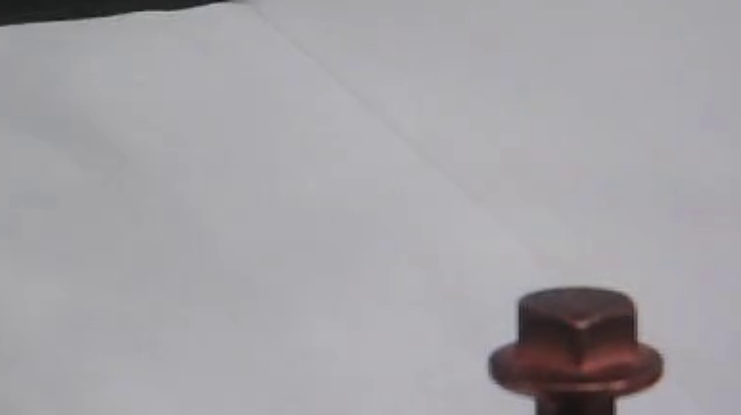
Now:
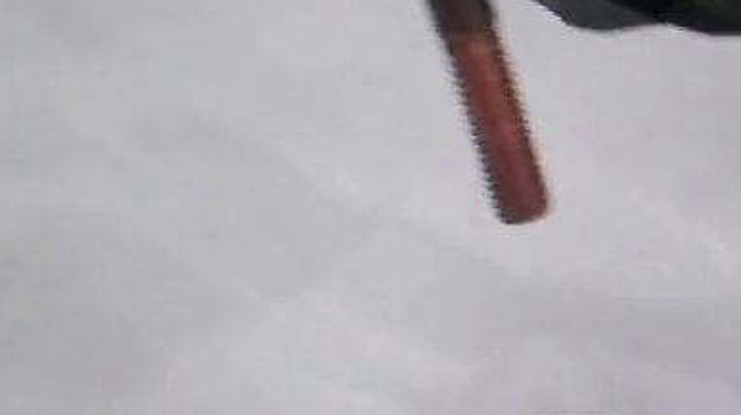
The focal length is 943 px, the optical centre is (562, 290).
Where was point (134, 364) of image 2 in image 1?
out of view
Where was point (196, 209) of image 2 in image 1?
[255, 404]
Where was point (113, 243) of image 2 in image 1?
out of view
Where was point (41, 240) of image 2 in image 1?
out of view
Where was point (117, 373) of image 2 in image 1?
out of view
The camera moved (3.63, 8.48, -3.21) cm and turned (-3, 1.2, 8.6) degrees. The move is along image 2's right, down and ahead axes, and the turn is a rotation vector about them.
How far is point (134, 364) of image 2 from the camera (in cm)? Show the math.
In image 1: out of view, so can't triangulate
Depth by eye ≈ 36.0 cm
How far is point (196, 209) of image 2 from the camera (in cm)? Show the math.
In image 1: (255, 404)
Lens distortion: small
With the camera's turn undone = (255, 404) rotated by (3, -1.2, -8.6) degrees = (252, 401)
Disparity in y = 401 - 209 = 192 px
Pixels from centre = 401 - 290 = 111 px
Depth = (focal length × move down - pixels from centre × move ahead) / disparity = (943 × 8.48 - 111 × (-3.21)) / 192 = (7996.64 - (-356.31)) / 192 = 8352.95 / 192 = 43.5 cm
